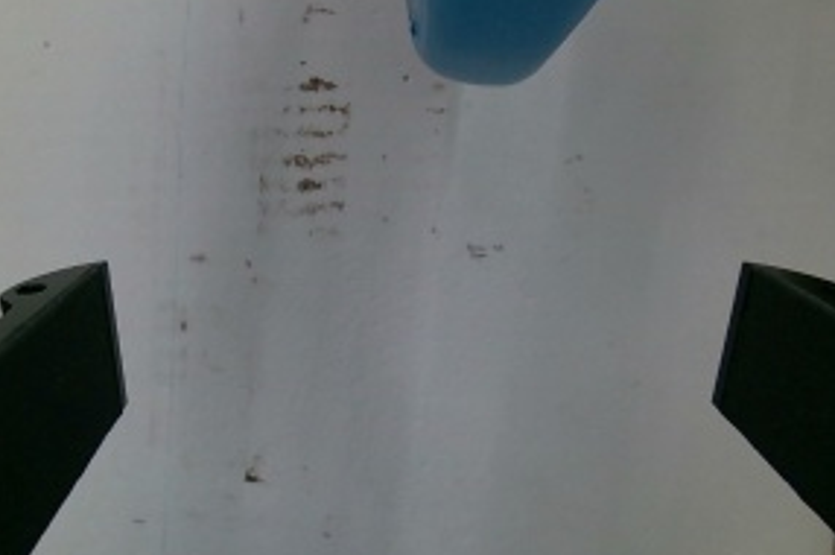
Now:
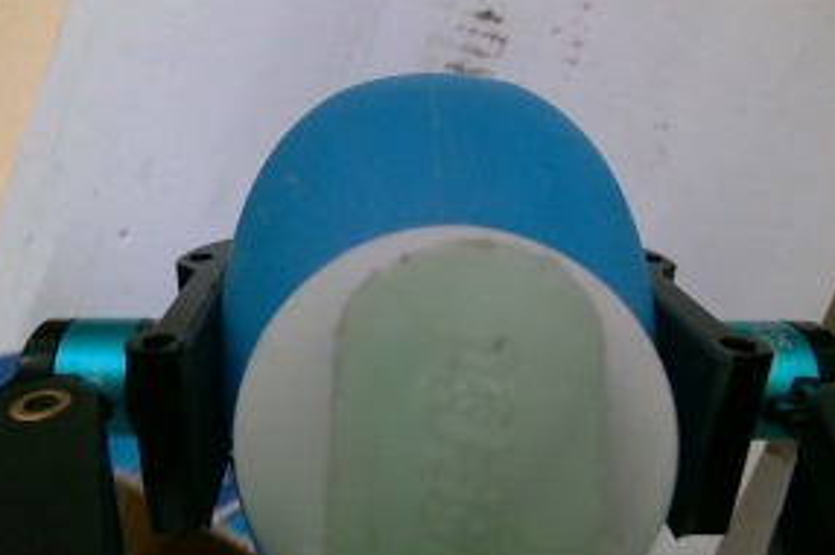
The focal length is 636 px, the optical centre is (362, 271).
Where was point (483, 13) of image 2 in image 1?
[309, 82]
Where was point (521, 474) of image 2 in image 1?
moved
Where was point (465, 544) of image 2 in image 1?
moved
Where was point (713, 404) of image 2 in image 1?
on the gripper
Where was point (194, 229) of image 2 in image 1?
hidden
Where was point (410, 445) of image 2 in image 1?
out of view
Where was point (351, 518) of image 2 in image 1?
moved
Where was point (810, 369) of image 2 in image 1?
on the gripper
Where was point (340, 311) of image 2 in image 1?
moved
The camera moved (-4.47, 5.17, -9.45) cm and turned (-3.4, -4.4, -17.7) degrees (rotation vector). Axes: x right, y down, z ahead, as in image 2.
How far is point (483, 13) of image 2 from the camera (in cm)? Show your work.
In image 1: (309, 82)
Lens distortion: small
With the camera's turn undone = (309, 82) rotated by (3.4, 4.4, 17.7) degrees = (424, 41)
Parallax in x = 424 - 483 = -59 px
Pixels from centre = 424 - 362 = 62 px
Depth = (focal length × move right - pixels from centre × move ahead) / parallax = (636 × (-4.47) - 62 × (-9.45)) / (-59) = (-2842.92 - (-585.9)) / (-59) = -2257.02 / (-59) = 38.3 cm
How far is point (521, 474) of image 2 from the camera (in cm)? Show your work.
In image 1: it moved, so can't triangulate
Depth by eye ≈ 6.2 cm
